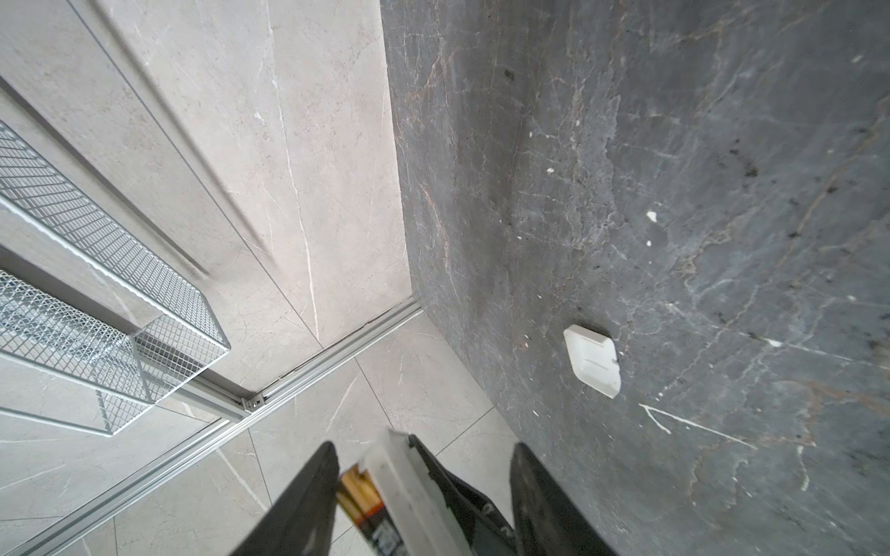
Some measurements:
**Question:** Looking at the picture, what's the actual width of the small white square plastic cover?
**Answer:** Looks like 1.6 inches.

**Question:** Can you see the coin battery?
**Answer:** no

